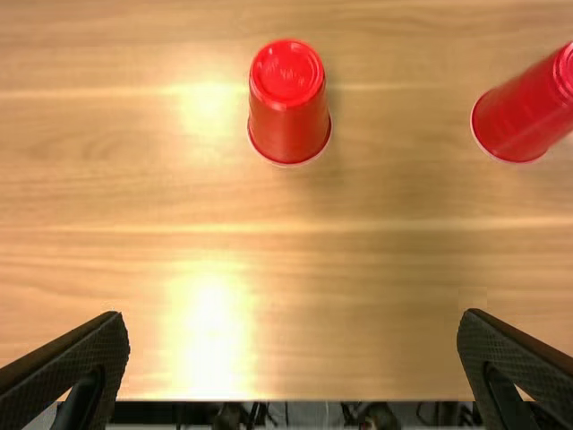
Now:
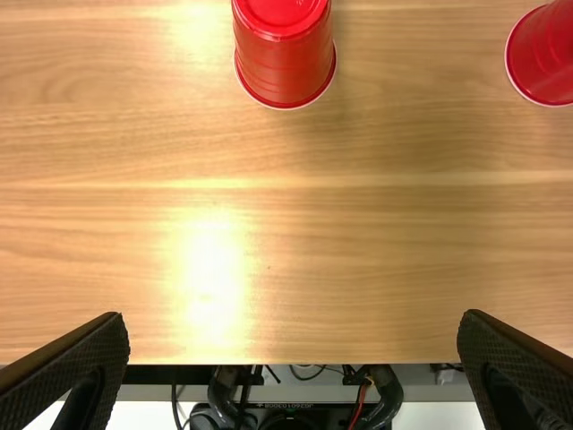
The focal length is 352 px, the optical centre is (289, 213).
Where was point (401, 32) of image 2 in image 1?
[384, 105]
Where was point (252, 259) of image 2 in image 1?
[257, 296]
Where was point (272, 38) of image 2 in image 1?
[280, 108]
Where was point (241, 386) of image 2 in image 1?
[243, 423]
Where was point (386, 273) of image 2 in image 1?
[380, 311]
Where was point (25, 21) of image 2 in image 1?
[78, 97]
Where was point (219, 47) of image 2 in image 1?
[235, 116]
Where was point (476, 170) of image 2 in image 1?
[456, 217]
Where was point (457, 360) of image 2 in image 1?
[453, 398]
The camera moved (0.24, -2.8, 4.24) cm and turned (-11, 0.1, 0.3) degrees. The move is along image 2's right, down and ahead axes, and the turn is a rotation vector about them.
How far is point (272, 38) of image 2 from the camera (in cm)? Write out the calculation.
In image 1: (280, 108)
Lens distortion: small
With the camera's turn undone = (280, 108) rotated by (11, -0.1, -0.3) degrees = (278, 29)
Parallax in y = 29 - 38 = -9 px, too small to triangulate
Depth by eye ~ 22.5 cm
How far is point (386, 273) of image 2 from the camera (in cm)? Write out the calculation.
In image 1: (380, 311)
Lens distortion: small
With the camera's turn undone = (380, 311) rotated by (11, -0.1, -0.3) degrees = (377, 241)
Parallax in y = 241 - 273 = -32 px
Pixels from centre = 241 - 213 = 28 px
Depth = (focal length * move down - pixels from centre * move ahead) / parallax = (352 * (-2.8) - 28 * 4.24) / (-32) = (-985.6 - 118.72) / (-32) = -1104.32 / (-32) = 34.5 cm
